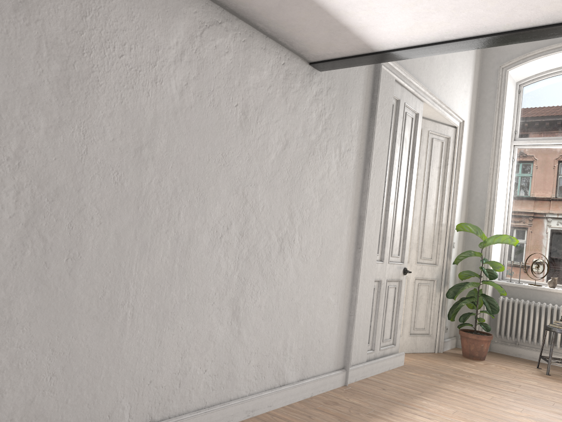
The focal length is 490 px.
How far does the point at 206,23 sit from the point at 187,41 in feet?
0.62

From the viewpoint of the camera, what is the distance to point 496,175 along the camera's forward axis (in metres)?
6.44

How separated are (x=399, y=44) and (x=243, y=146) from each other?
3.79 feet

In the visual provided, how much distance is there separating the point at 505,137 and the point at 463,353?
9.57ft

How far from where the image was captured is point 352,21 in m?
2.79

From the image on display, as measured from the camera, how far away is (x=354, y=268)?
4225mm

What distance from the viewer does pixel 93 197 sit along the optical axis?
2.24 m

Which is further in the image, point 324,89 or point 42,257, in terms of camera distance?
point 324,89

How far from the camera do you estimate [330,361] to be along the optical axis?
4003mm

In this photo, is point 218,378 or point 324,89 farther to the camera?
point 324,89

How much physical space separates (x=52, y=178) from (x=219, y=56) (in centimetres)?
122

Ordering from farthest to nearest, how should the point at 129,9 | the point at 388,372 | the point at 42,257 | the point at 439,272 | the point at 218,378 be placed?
1. the point at 439,272
2. the point at 388,372
3. the point at 218,378
4. the point at 129,9
5. the point at 42,257

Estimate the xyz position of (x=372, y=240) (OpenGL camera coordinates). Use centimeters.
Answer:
(85, -24, -447)

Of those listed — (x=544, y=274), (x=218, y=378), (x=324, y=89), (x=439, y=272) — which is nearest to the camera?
(x=218, y=378)

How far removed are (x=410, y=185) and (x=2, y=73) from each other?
4074 mm

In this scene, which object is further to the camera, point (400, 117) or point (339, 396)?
point (400, 117)

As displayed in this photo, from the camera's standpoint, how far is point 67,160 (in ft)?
6.97

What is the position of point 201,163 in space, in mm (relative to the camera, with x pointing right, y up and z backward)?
(-448, 292, -2749)

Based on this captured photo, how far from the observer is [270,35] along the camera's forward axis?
3110mm

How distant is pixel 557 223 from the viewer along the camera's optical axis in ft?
21.0

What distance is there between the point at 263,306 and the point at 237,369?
0.44 meters

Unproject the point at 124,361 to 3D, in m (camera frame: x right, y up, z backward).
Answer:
(-0.78, -0.73, -2.42)

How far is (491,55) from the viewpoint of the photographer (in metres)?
6.65
